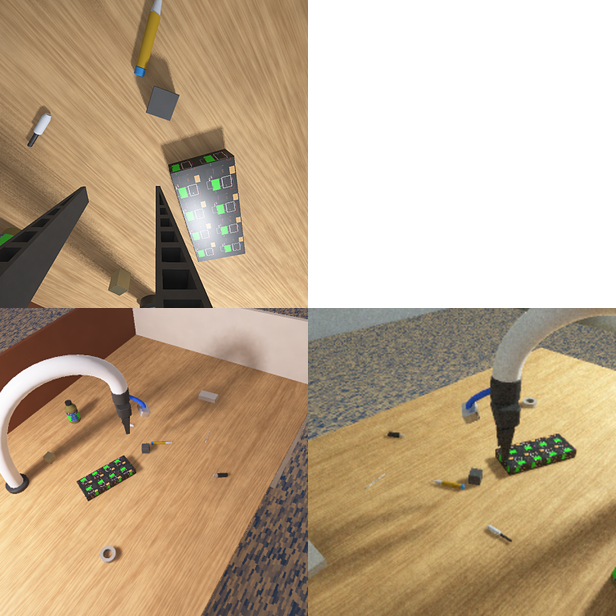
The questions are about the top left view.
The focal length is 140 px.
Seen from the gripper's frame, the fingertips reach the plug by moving 6 inches left, 1 inch up and 4 inches forward.
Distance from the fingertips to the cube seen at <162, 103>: 5 inches.
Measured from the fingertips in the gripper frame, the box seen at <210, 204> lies 5 inches right, 4 inches down and 4 inches forward.
